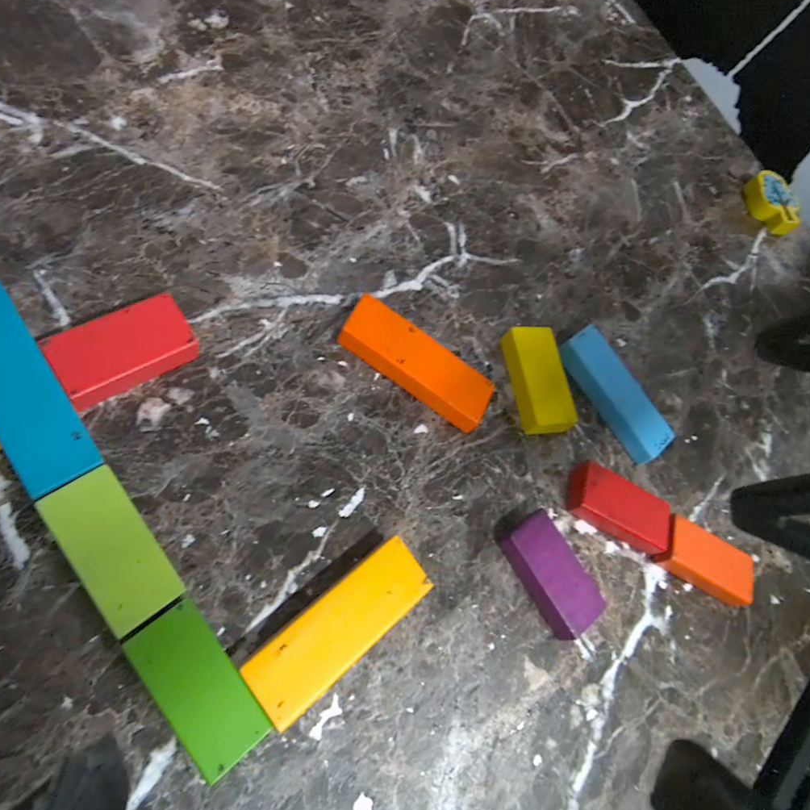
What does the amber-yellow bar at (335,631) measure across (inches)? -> Best guess: 1.2 in.
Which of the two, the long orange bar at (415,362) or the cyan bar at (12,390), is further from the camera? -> The long orange bar sits farther back.
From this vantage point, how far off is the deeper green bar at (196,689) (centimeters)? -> Maybe 21.0 cm.
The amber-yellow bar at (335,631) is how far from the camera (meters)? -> 0.235 m or so.
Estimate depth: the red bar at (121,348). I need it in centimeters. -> It's 24.2 cm away.
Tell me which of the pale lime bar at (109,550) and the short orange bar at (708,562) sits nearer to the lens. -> The pale lime bar sits closer.
